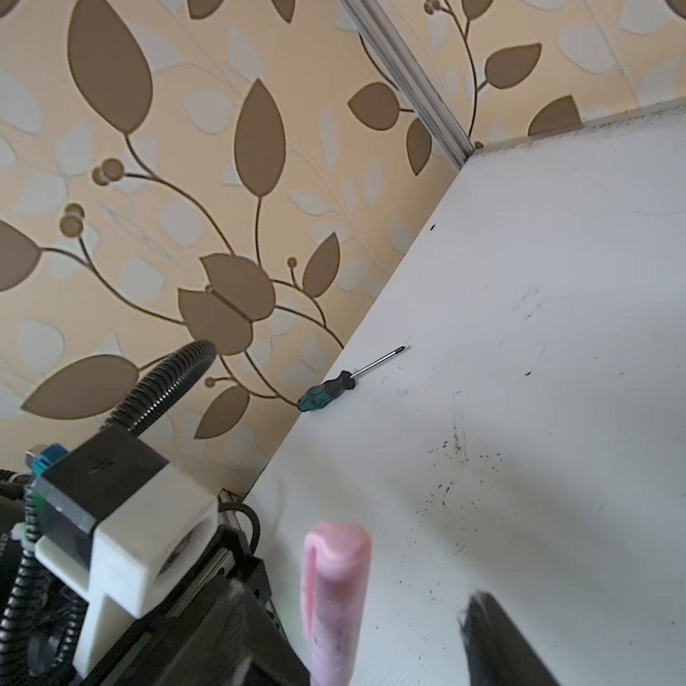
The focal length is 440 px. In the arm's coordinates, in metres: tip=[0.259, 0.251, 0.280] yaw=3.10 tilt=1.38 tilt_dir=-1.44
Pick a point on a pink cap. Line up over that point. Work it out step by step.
Pink cap: pixel (333, 600)
Going straight down, the gripper lands: below the picture
Error right in the picture ≈ -0.007 m
Error up in the picture ≈ 0.007 m
Picture right, in the arm's axes = (cos(yaw), sin(yaw)) = (cos(3.10), sin(3.10)) = (-0.999, 0.042)
Picture up, in the arm's axes = (-sin(yaw), cos(yaw)) = (-0.042, -0.999)
Move = error right × picture right + error up × picture up = -0.007 × (-0.999, 0.042) + 0.007 × (-0.042, -0.999) = (0.007, -0.007) m
Goal = tip + move = (0.259, 0.251) + (0.007, -0.007) = (0.266, 0.244) m
Distance to move = √(0.007² + (-0.007)²) = 0.010 m
Already lined up (within 0.02 m)? 0.010 < 0.02, so yes
